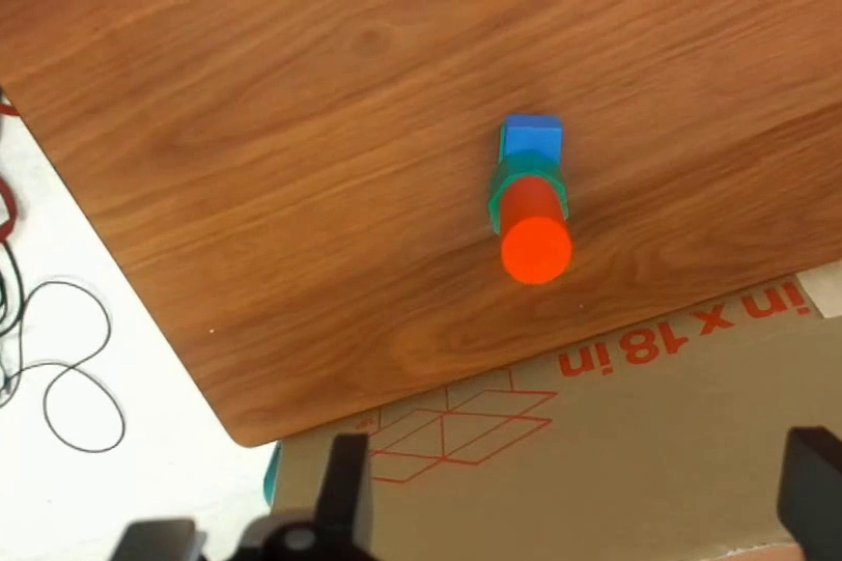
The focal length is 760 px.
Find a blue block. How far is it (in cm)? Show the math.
Position in the image: (531, 133)
Opposite edges: (500, 136), (561, 140)
Span in the image = √((561 − 500)² + (140 − 136)²) = 61 px
True span ≈ 3.2 cm
Distance from the camera = focal length × true span ÷ span in the image = 760 × 3.2 ÷ 61 = 39.9 cm
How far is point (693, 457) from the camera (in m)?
0.427
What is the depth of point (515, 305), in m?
0.493
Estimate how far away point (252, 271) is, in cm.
49.5
